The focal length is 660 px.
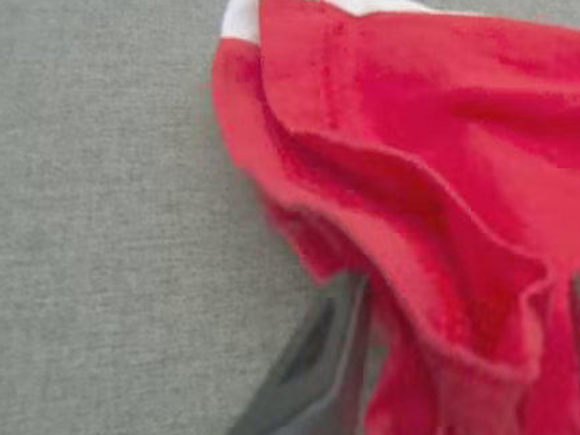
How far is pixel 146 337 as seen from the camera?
0.148 m

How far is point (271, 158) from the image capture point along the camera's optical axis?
157mm

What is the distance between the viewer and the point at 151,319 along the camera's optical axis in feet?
0.493

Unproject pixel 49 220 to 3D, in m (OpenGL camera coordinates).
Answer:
(-0.052, -0.001, -0.170)

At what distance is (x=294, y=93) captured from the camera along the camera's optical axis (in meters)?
0.168

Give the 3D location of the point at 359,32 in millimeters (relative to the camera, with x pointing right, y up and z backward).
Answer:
(19, 48, -177)

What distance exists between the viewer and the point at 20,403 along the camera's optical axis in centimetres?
14.0

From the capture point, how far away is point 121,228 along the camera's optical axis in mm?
167

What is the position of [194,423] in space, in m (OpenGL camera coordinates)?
(-0.017, -0.040, -0.135)

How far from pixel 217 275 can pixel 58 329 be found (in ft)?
0.105

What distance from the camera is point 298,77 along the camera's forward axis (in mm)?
171

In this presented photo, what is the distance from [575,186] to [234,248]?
83mm

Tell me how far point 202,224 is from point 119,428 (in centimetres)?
5.1

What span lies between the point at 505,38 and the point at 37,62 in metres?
0.130

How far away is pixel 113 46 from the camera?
0.217m

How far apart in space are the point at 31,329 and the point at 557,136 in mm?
125

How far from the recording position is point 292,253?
6.30 inches

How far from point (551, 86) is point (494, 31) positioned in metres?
0.023
